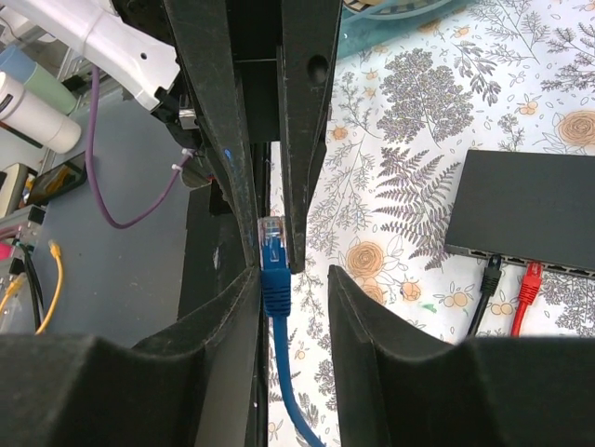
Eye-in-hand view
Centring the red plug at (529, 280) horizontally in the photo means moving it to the left.
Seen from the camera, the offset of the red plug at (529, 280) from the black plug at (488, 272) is 2.5 cm right, 0.5 cm down and 1.6 cm back.
